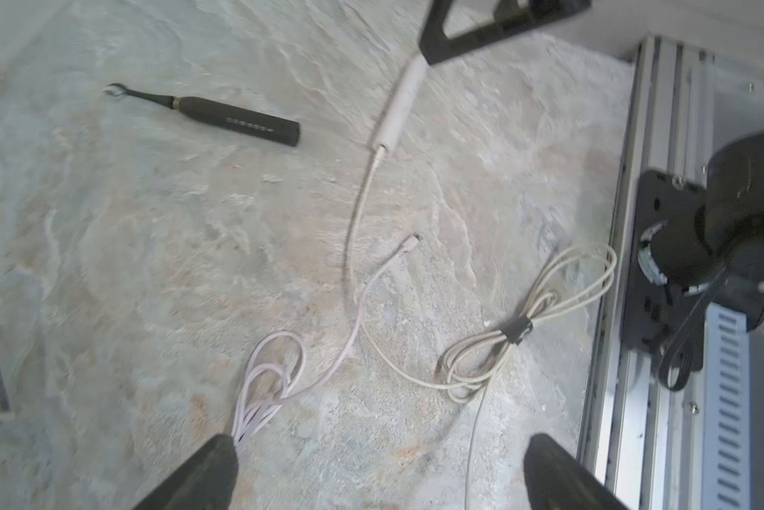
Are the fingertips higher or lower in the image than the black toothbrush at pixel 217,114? lower
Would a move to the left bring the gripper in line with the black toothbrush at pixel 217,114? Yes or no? yes
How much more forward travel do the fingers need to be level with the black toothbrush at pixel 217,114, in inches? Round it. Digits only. 13
